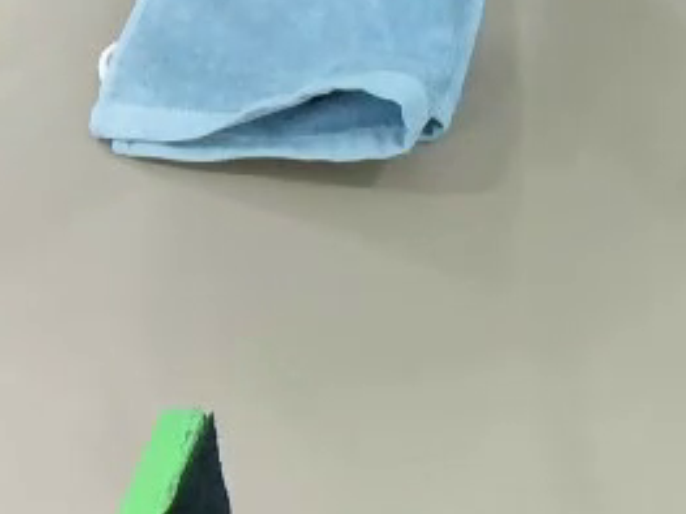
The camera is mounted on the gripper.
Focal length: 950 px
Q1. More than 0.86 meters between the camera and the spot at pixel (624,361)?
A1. No

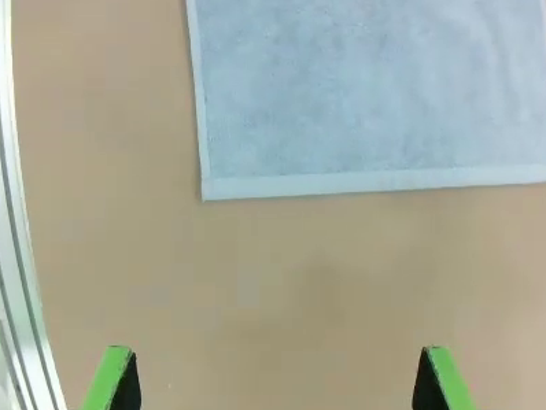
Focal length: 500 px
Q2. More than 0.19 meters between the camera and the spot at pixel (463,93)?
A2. Yes

